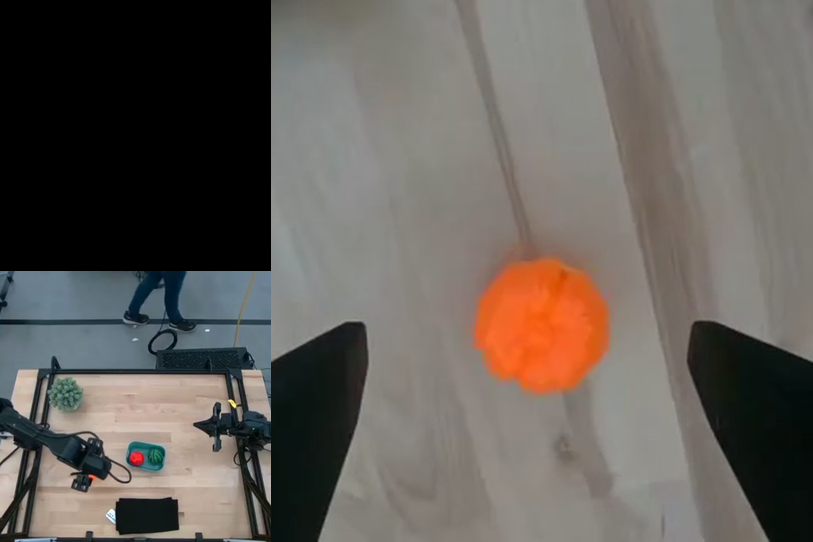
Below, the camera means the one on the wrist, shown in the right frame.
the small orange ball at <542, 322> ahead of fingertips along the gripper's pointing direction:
68mm
